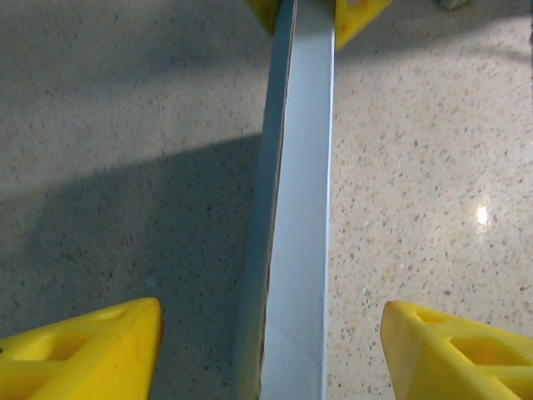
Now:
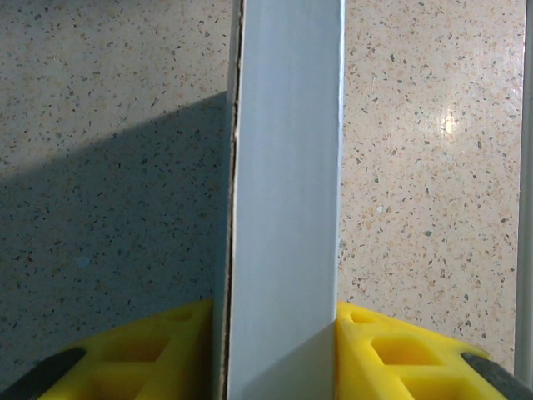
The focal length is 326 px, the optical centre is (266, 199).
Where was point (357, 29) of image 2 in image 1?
[387, 120]
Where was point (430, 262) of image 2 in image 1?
hidden
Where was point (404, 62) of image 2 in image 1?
[426, 146]
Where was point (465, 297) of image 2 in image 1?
hidden
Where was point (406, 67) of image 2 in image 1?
[428, 151]
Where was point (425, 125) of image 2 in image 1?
[444, 198]
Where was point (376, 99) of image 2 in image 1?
[401, 174]
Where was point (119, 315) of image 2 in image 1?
[171, 331]
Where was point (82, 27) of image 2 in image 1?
[179, 109]
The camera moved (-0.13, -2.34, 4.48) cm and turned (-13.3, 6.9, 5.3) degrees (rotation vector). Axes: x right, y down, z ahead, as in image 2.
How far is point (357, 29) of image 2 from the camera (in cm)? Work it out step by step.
In image 1: (387, 120)
Lens distortion: small
Corrected for the turn = (387, 120) rotated by (13.3, -6.9, -5.3) degrees = (341, 28)
Shift in x = 341 - 357 = -16 px
Pixels from centre = 341 - 266 = 75 px
Depth = (focal length * move right - pixels from centre * move ahead) / shift = (326 * (-0.13) - 75 * 4.48) / (-16) = (-42.38 - 336) / (-16) = -378.38 / (-16) = 23.6 cm
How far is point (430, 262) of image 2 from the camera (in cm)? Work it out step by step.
In image 1: hidden, so can't triangulate
Estimated depth ~ 21.3 cm
